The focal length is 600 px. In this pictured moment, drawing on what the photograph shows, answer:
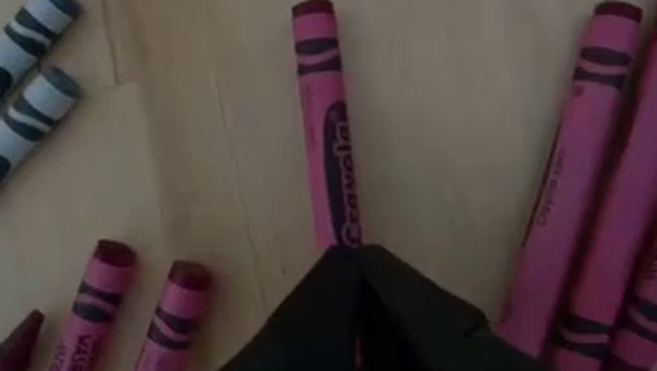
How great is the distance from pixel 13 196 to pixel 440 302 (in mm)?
92

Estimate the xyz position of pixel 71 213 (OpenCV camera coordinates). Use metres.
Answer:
(-0.053, 0.006, 0.123)

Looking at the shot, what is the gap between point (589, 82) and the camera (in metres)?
0.11

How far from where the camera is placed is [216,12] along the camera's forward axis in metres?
0.12

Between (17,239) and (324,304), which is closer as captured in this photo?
(324,304)

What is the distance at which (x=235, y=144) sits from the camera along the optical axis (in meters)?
0.12

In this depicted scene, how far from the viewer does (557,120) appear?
115 millimetres

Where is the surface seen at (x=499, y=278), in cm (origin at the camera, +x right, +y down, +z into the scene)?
(3.2, 1.8, 11.6)

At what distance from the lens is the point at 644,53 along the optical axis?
0.370 feet

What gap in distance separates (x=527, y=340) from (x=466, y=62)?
0.05 metres

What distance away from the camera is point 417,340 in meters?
0.07

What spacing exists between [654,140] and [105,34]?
0.351 feet

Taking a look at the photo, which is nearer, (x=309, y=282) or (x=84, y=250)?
(x=309, y=282)

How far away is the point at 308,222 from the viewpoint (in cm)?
11.9

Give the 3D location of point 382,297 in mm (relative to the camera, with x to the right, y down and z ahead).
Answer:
(8, 16, 86)

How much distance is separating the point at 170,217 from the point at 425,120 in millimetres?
54

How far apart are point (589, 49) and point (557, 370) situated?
0.06 metres

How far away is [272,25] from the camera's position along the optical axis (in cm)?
11.9

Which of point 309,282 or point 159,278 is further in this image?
point 159,278

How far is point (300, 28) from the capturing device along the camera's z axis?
106mm

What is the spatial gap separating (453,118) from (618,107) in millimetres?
29
